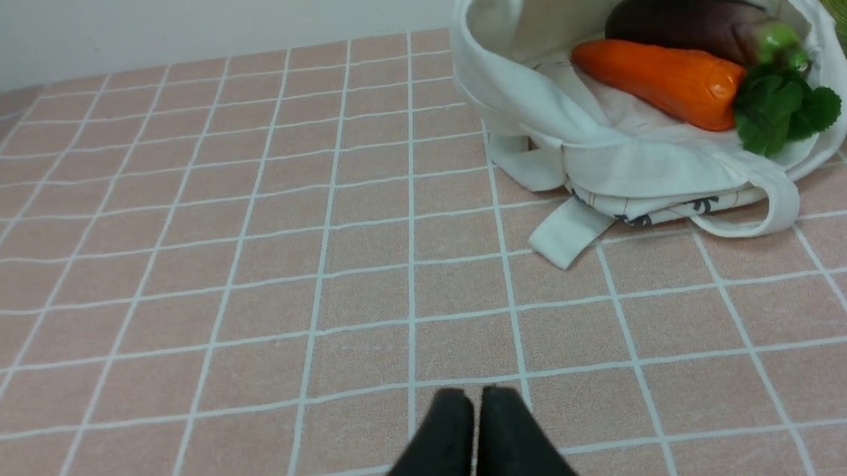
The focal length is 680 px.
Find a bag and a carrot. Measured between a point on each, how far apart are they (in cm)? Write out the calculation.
Bag: pixel (652, 171), depth: about 30.9 cm
Carrot: pixel (682, 80), depth: about 38.6 cm
Gap in the image plane: about 7.3 cm
Depth gap = 38.6 - 30.9 = 7.7 cm
Total distance = sqrt(gap in the image plane^2 + depth gap^2) = sqrt(7.3^2 + 7.7^2) = 10.6 cm
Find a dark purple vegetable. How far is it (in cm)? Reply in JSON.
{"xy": [703, 21], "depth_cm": 39.1}
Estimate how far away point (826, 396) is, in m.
0.266
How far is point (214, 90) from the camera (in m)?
0.514
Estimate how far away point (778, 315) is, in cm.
29.8
